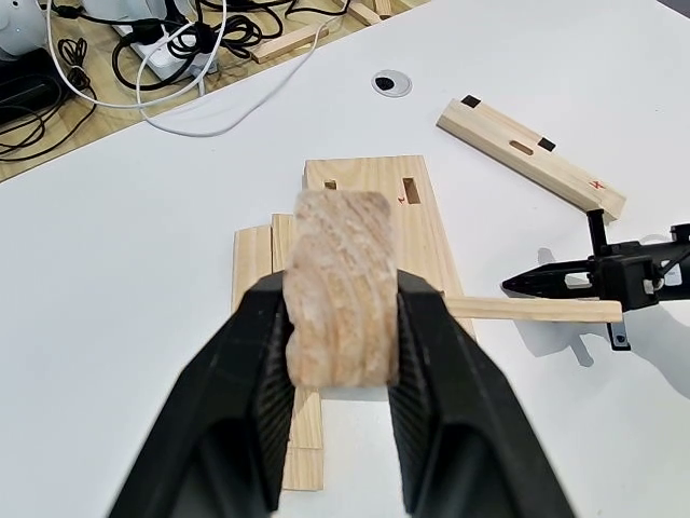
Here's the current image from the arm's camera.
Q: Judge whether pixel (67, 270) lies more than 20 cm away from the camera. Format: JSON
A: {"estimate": true}
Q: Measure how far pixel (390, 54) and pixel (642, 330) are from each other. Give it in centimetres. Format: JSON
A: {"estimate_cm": 48.3}
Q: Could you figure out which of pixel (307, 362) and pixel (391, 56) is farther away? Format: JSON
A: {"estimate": "pixel (391, 56)"}
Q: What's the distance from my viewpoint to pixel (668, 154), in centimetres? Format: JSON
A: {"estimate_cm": 44.8}
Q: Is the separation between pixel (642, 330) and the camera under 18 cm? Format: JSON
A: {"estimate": false}
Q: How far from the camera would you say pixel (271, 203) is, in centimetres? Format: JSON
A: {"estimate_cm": 37.2}
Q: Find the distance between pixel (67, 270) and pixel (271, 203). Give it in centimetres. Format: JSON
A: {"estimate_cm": 21.0}
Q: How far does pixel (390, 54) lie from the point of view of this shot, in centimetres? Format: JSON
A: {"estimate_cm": 50.1}
